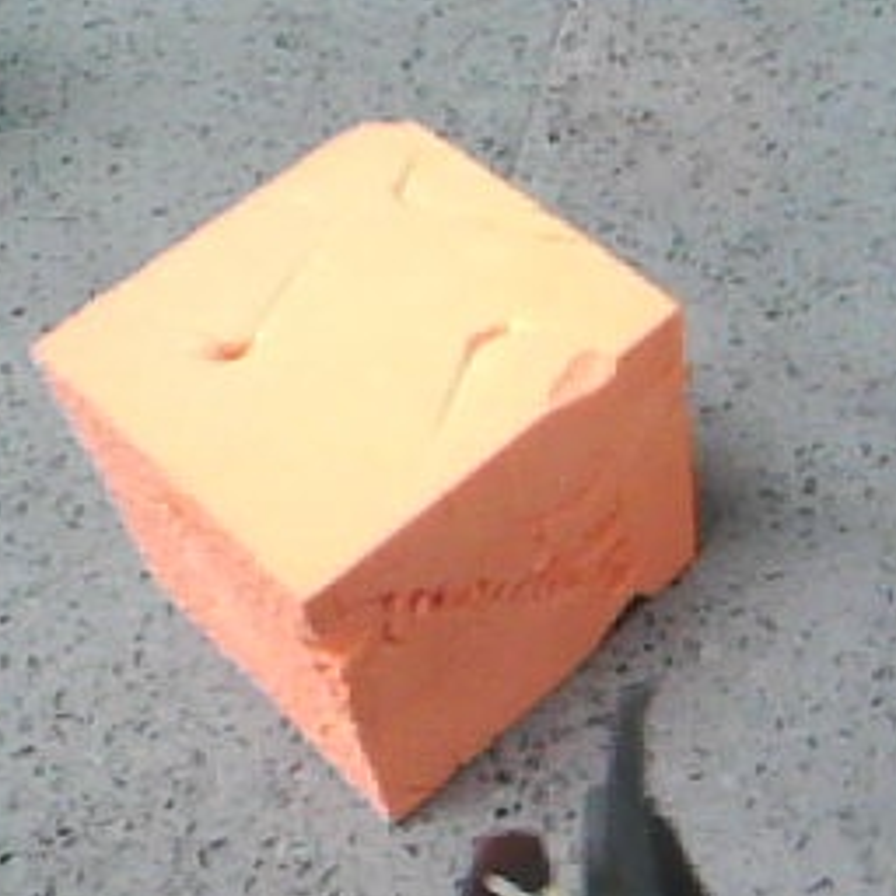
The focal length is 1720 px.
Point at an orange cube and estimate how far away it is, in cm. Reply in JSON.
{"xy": [386, 425], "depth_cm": 21.1}
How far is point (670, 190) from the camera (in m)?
0.32
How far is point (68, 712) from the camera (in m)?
0.26
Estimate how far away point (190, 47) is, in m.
0.35
